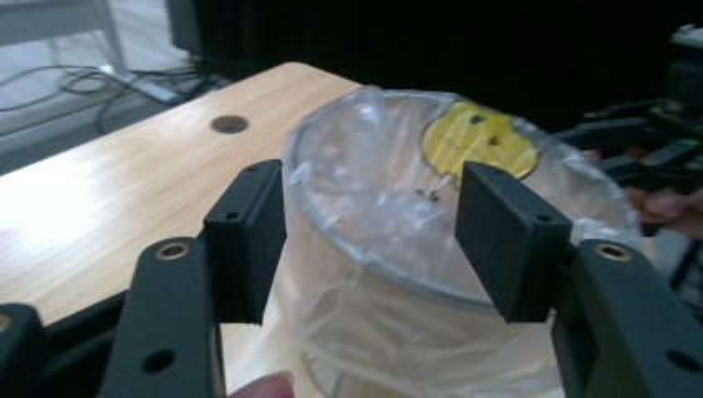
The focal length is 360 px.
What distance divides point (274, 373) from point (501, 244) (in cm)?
20.9

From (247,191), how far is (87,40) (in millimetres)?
2546

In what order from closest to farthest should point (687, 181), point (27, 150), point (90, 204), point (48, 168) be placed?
point (687, 181)
point (90, 204)
point (48, 168)
point (27, 150)

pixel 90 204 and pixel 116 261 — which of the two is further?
pixel 90 204

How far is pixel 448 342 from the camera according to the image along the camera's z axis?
13.3cm

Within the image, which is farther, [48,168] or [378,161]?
[48,168]

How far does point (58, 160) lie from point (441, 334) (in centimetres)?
43.3

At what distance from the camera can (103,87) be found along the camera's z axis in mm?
1690

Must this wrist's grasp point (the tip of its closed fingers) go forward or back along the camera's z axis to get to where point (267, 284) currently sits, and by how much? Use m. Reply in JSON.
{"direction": "back", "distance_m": 0.020}

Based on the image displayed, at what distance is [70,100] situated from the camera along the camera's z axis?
1.58m

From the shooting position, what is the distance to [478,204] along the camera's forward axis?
9.5 centimetres

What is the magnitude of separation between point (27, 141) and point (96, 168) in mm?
1361

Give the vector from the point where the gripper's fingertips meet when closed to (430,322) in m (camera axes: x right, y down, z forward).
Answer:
(0.024, 0.049, 0.022)

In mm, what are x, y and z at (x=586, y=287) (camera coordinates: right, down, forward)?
(42, 16, 63)

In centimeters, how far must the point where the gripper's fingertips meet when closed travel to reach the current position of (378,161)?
9.6

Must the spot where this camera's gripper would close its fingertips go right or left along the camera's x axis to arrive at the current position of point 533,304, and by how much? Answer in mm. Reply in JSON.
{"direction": "right", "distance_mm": 35}

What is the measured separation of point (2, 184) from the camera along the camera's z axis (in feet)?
1.12

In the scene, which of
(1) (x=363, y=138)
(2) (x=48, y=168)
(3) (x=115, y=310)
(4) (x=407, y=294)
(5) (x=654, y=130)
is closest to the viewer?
(3) (x=115, y=310)

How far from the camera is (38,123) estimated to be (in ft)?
4.67

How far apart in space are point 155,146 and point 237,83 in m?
0.20

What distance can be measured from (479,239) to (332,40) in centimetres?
153.2

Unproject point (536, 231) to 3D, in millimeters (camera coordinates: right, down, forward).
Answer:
(38, 7, 73)

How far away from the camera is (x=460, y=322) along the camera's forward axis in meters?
0.13

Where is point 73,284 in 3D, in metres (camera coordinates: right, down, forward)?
(-0.213, 0.065, 0.274)

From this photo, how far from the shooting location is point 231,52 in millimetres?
1671

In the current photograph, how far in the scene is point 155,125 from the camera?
452mm

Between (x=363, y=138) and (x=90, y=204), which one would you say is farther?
(x=90, y=204)
